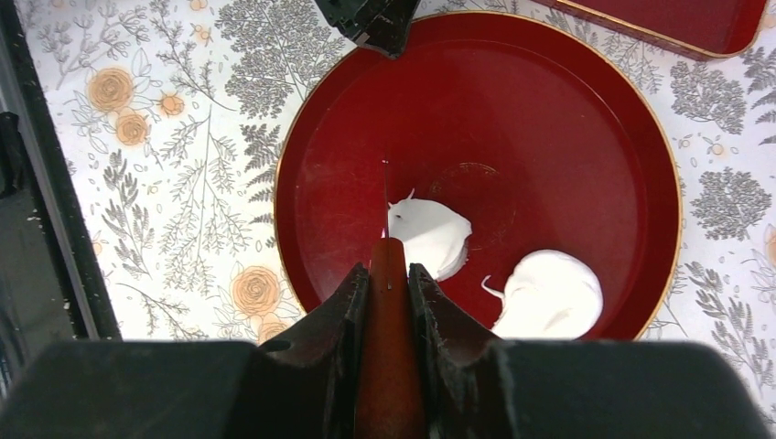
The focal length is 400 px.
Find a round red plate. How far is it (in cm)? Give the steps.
Pixel: (512, 125)
Edges: (285, 150), (677, 189)
Apparent span = √((677 − 285)² + (189 − 150)²) = 394 px
Physical span ≈ 30.1 cm
Depth = focal length × physical span ÷ apparent span = 400 × 30.1 ÷ 394 = 30.6 cm
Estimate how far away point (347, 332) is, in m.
0.085
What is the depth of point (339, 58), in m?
0.334
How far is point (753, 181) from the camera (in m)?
0.316
